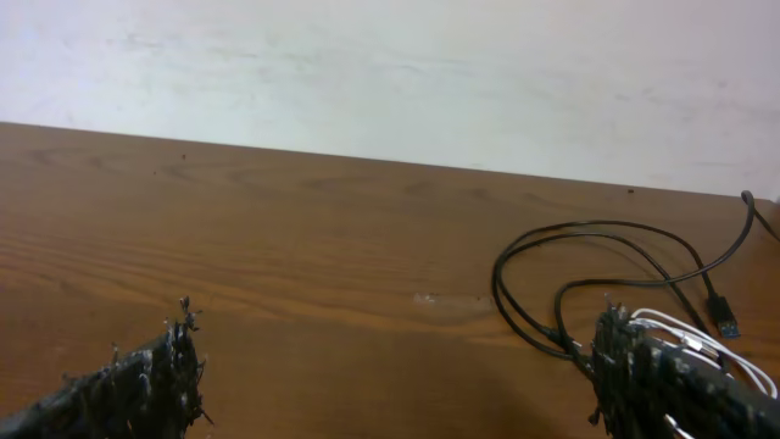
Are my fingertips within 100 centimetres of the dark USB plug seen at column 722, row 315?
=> Yes.
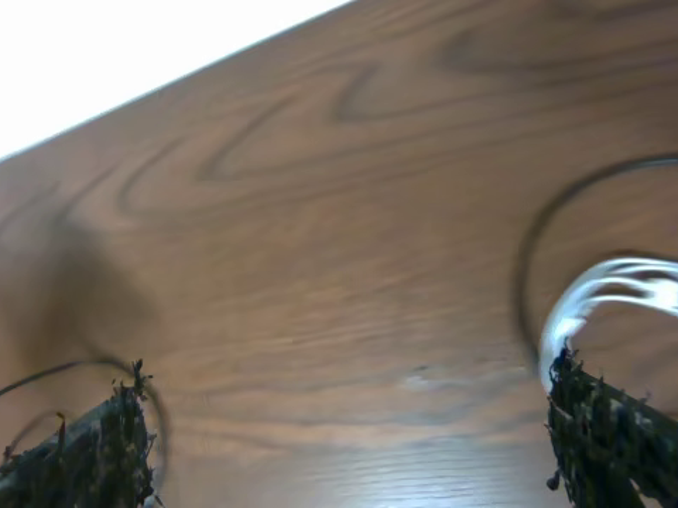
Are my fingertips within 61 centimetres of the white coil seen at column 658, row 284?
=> Yes.
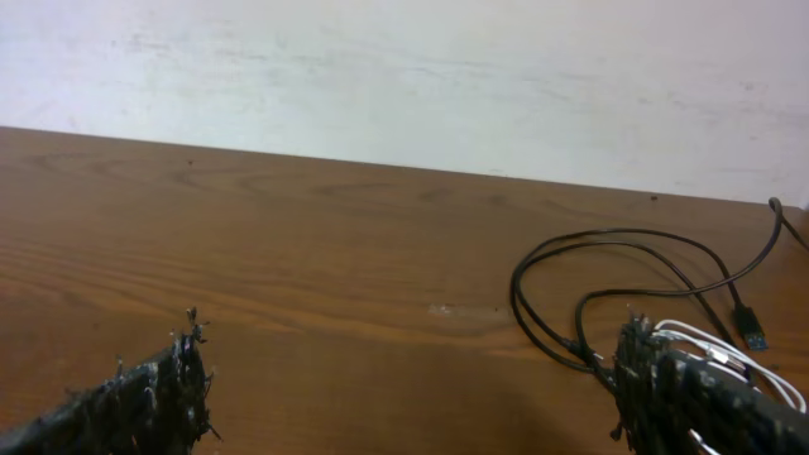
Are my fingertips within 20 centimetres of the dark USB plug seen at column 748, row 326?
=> No.
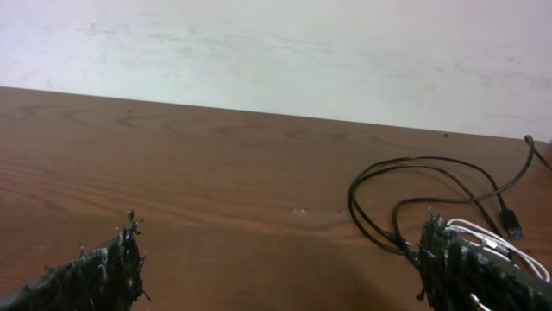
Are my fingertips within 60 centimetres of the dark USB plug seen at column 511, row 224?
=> Yes.
